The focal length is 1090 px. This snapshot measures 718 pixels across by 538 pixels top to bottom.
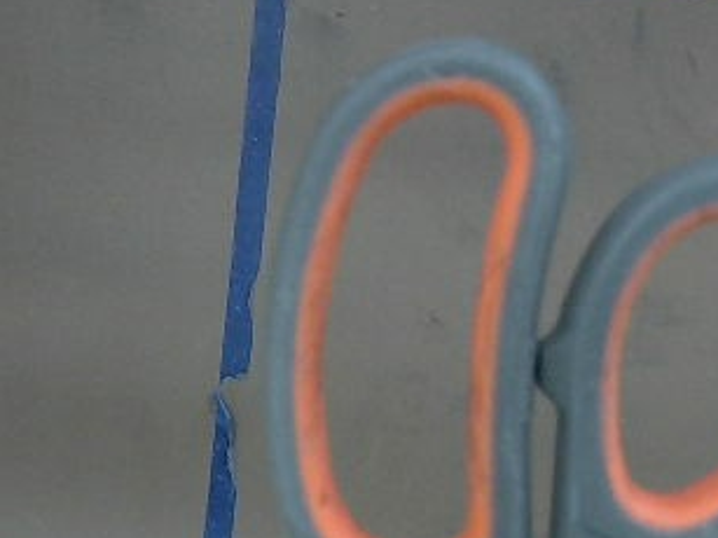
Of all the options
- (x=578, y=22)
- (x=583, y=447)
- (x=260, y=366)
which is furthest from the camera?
(x=260, y=366)

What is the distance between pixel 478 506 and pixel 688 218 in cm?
4.8

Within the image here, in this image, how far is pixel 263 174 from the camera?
0.369 metres

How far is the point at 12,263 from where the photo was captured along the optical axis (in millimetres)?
378

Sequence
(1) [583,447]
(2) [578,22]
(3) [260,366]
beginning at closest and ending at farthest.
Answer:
(1) [583,447], (2) [578,22], (3) [260,366]

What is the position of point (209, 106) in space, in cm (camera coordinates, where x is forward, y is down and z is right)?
(36.6, -5.3, -4.9)

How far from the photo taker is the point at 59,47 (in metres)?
0.366

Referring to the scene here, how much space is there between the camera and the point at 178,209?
37.2 cm

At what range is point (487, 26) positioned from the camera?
357 mm

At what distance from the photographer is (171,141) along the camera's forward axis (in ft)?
1.210

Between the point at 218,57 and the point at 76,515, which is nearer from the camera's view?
the point at 218,57

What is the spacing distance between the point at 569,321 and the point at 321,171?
0.548 feet

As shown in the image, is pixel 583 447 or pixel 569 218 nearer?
pixel 583 447

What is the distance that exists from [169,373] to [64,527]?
69mm

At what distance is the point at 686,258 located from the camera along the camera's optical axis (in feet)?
1.198

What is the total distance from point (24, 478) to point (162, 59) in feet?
0.504

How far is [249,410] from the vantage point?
1.252 feet

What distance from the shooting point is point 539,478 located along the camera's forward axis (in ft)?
1.051

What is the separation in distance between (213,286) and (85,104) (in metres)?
0.072

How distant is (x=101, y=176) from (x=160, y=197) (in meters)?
0.020

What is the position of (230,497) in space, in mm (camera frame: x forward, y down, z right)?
(386, 81, -46)

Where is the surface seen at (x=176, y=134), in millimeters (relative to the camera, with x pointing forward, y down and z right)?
(368, -44, -60)
